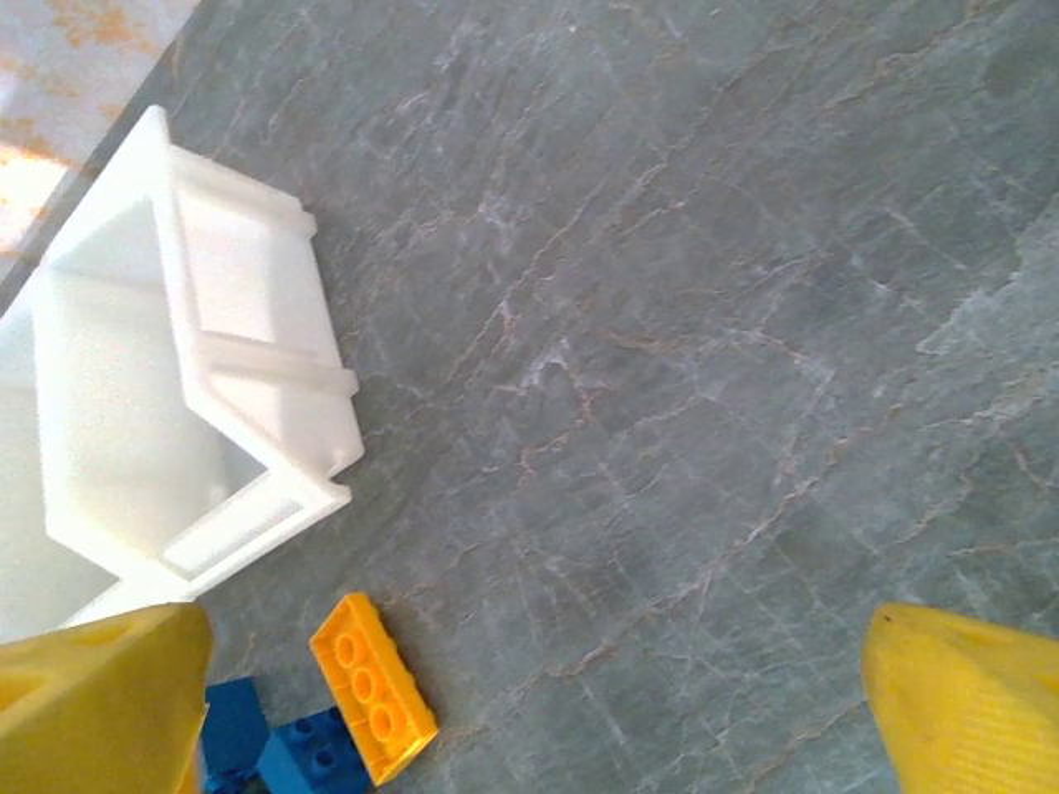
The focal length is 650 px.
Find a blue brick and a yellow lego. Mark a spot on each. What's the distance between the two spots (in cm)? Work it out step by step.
Blue brick: pixel (310, 756), depth ≈ 24.5 cm
Yellow lego: pixel (391, 723), depth ≈ 23.8 cm
Difference in the image plane ≈ 3.6 cm
Depth difference = 24.5 − 23.8 = 0.7 cm
Straight-line distance = √(difference in the image plane² + depth difference²) = √(3.6² + 0.7²) = 3.7 cm
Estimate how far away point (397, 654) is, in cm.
25.8
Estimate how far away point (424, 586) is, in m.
0.254
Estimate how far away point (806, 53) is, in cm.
19.1
